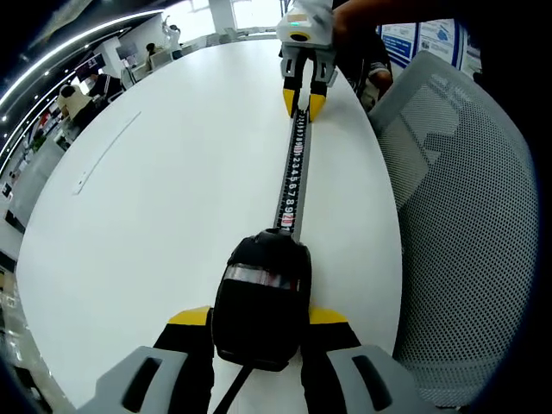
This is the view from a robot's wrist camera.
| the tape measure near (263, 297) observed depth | 7.5 centimeters |
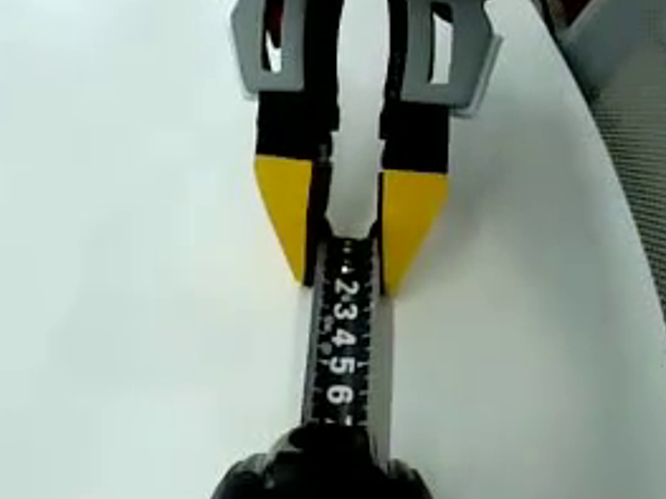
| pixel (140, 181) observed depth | 25.0 centimeters |
